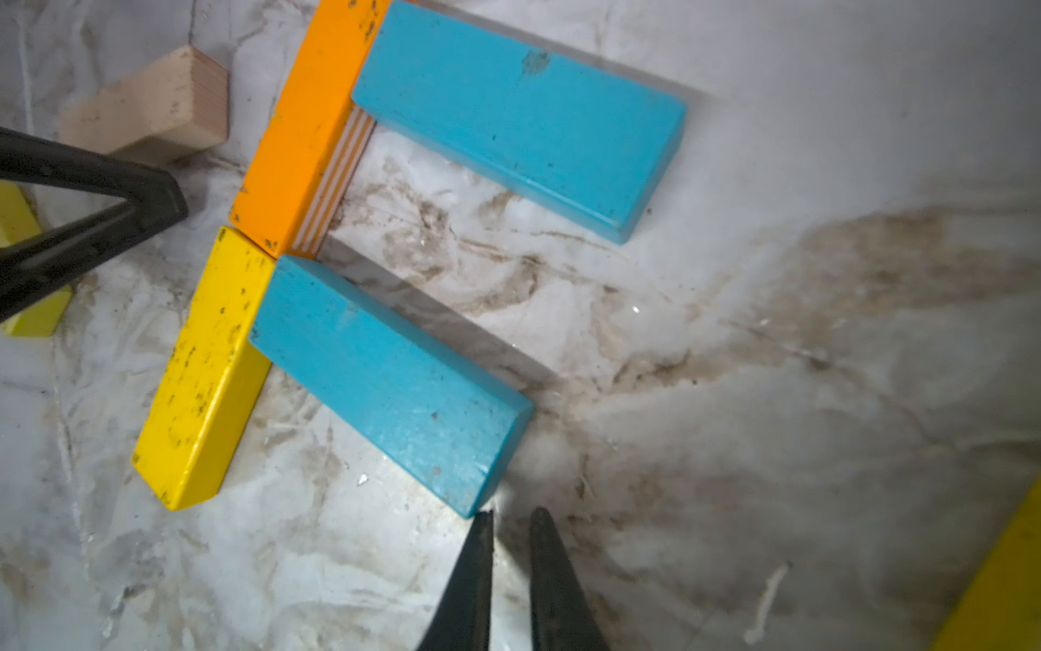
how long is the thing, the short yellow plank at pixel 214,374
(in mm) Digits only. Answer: 90
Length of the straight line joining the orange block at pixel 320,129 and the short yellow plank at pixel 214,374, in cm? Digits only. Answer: 8
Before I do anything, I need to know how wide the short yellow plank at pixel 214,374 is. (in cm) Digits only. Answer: 3
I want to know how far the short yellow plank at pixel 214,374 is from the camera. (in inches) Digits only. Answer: 5
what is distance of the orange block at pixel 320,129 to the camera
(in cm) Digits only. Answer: 11
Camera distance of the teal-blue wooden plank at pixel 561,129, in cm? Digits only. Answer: 9
